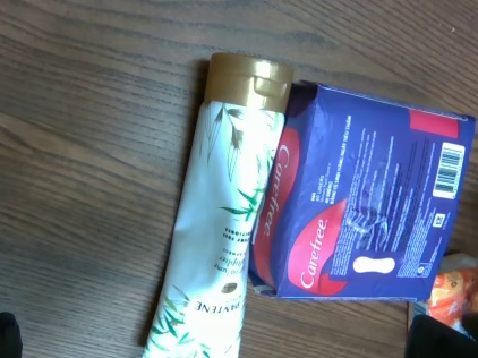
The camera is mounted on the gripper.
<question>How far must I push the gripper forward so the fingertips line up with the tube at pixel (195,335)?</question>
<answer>98 millimeters</answer>
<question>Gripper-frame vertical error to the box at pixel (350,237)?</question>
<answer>down: 37 millimeters</answer>
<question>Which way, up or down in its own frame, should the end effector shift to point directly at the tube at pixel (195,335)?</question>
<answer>down</answer>
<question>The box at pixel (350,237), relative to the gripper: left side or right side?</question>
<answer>right</answer>
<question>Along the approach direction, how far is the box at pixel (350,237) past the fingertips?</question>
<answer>110 millimeters</answer>
